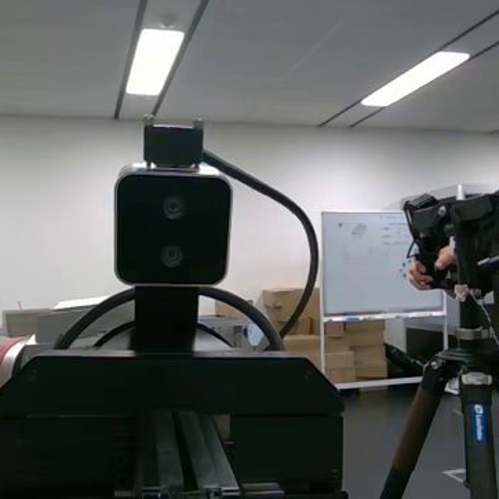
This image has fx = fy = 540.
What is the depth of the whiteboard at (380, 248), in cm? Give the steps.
Real size ≈ 92.4 cm
Opposite edges: (379, 213), (383, 312)
Size in pixels = √((383 - 379)² + (312 - 213)²) = 99 px
Distance from the camera = focal length × real size / size in pixels = 540 × 92.4 / 99 = 504.0 cm
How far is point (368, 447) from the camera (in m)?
3.736
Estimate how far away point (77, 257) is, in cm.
532.9
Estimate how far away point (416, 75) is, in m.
4.927
